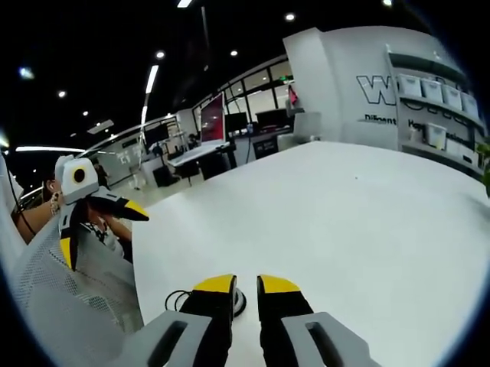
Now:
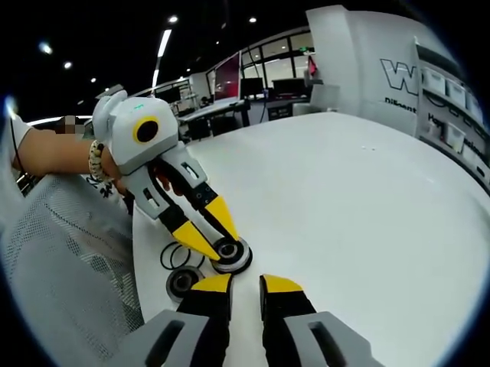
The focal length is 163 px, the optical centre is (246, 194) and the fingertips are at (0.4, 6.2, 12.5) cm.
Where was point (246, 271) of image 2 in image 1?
[242, 313]
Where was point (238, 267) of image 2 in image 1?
[235, 311]
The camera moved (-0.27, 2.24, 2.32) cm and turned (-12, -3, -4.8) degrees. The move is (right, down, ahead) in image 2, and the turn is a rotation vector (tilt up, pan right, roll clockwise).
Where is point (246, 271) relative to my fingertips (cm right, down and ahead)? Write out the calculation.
Same point in image 1: (242, 313)
Lens distortion: too large to triangulate
Depth by eye ≈ 15.3 cm
Right of the camera ≈ 0.0 cm
Down from the camera ≈ 7.8 cm
From the fingertips = (right, down, depth) − fingertips = (0.0, 7.8, 15.3) − (0.4, 6.2, 12.5) = (-0.4, 1.6, 2.8) cm
Between the fingers? no
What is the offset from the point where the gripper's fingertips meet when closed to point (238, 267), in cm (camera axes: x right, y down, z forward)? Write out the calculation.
Same point in image 1: (235, 311)
Lens distortion: too large to triangulate
Depth by eye ≈ 14.1 cm
Right of the camera ≈ -0.8 cm
Down from the camera ≈ 6.8 cm
From the fingertips = (right, down, depth) − fingertips = (-0.8, 6.8, 14.1) − (0.4, 6.2, 12.5) = (-1.2, 0.6, 1.6) cm
Between the fingers? no
